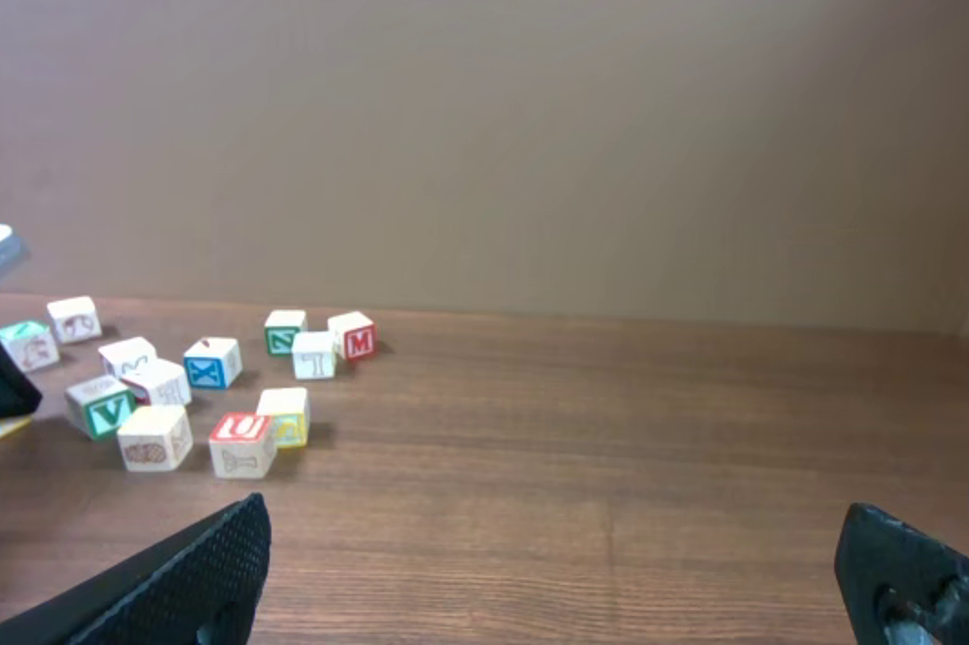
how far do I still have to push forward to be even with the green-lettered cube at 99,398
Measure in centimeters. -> Approx. 26.3 cm.
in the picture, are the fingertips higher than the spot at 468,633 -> Yes.
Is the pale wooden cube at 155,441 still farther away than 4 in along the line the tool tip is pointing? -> yes
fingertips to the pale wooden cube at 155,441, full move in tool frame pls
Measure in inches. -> The TCP reaches the pale wooden cube at 155,441 after a tool-frame translation of 9.9 in to the left, 6.1 in down and 9.0 in forward.
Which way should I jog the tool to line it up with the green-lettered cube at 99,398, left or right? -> Left, judging by the image.
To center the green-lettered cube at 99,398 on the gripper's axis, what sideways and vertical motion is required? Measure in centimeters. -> To center the green-lettered cube at 99,398 on the tool axis, the gripper moves 31.0 cm to the left and 14.4 cm down.
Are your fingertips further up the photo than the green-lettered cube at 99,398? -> No.
